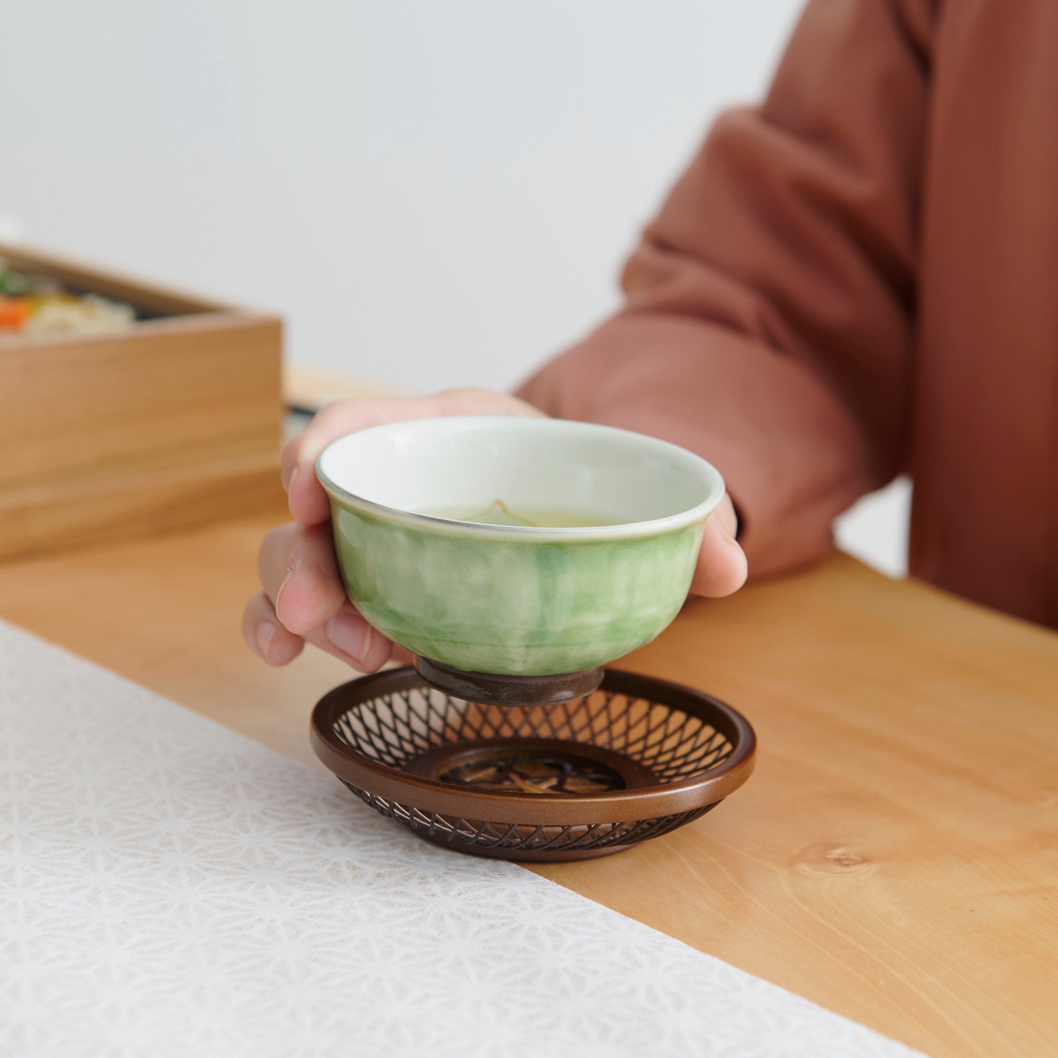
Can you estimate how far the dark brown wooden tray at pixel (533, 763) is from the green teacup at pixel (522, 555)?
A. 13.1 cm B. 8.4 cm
B
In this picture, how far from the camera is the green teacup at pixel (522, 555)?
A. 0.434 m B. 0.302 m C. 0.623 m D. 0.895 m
A
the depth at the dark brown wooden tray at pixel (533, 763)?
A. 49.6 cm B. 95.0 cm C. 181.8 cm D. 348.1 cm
A
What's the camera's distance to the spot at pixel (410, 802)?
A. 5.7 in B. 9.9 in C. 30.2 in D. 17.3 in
D
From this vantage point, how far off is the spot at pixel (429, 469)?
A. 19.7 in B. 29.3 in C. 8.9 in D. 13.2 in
A
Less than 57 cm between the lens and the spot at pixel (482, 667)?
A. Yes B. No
A
